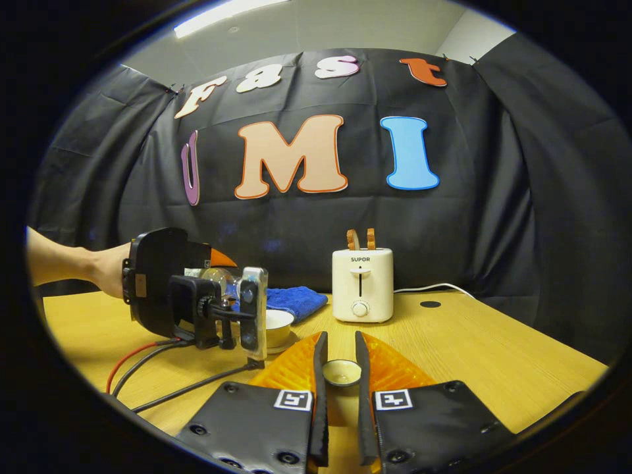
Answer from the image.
Operator: Hey, which is nearer the camera, the spot at (368, 104) or the spot at (201, 354)?
Robot: the spot at (201, 354)
Operator: Estimate the distance between the camera and the spot at (440, 206). (Unit: cm)
Robot: approximately 55 cm
Operator: Which is at less depth: the spot at (313, 143) or the spot at (363, 253)?
Robot: the spot at (363, 253)
Operator: depth from camera for the spot at (285, 113)
(Unit: cm)
Robot: approximately 66 cm
